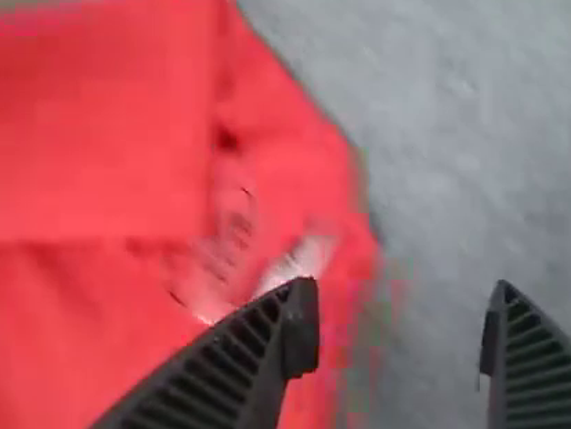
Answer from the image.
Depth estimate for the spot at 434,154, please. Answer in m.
Estimated at 0.196 meters.
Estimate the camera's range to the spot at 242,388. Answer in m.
Depth: 0.103 meters.
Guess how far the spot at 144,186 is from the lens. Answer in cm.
17.9 centimeters from the camera.
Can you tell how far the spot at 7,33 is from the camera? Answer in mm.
It's 186 millimeters away.
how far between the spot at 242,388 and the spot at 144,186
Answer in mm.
I get 90 millimeters.
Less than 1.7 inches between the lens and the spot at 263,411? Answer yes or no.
No
